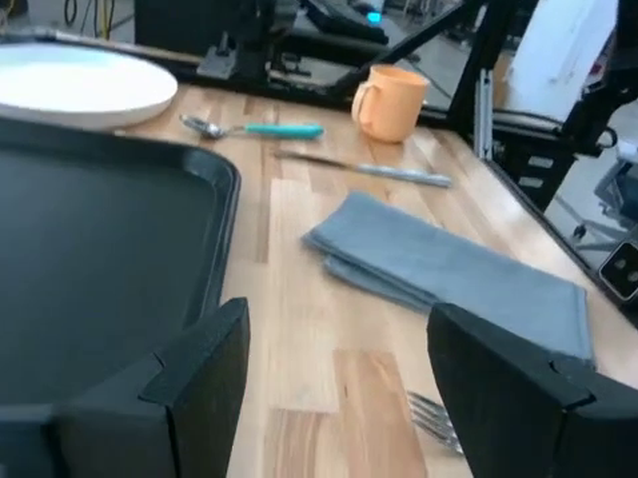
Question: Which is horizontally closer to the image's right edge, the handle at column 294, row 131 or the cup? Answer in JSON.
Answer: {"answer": "the cup"}

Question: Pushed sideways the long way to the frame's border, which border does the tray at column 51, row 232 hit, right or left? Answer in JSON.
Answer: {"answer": "right"}

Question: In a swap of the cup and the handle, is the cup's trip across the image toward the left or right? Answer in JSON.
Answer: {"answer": "left"}

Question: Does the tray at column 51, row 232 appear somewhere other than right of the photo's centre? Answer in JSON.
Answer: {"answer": "yes"}

